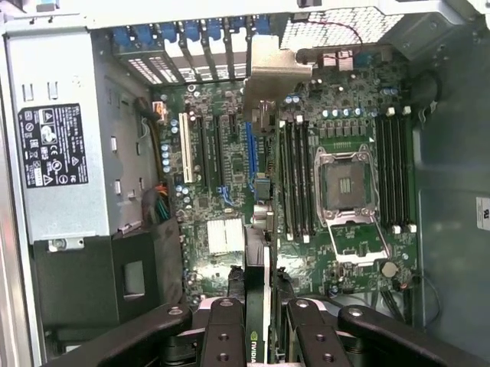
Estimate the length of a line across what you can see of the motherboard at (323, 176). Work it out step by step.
Actual size ≈ 30.9 cm
Edges: (171, 191), (412, 168)
Size in pixels = √((412 − 171)² + (191 − 168)²) = 242 px
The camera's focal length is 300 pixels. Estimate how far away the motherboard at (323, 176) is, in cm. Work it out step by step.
Depth = focal length × actual size / size in pixels = 300 × 30.9 / 242 = 38.3 cm
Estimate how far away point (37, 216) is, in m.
0.241
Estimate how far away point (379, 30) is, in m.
0.308
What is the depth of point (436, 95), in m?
0.331
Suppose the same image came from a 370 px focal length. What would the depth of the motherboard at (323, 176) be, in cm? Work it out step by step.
Depth = focal length × actual size / size in pixels = 370 × 30.9 / 242 = 47.2 cm
